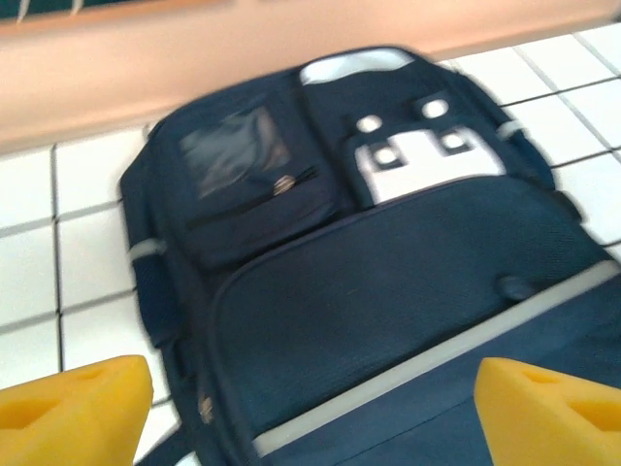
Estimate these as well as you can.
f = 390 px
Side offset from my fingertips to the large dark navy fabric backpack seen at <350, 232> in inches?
right by 1.0 in

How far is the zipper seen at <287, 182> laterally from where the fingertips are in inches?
left by 0.8 in

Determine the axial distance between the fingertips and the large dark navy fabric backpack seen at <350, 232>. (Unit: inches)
6.2 in

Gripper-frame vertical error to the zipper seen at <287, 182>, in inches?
down by 1.0 in

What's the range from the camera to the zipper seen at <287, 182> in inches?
11.9 in

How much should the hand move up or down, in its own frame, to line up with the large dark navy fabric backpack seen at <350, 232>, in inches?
down by 1.5 in

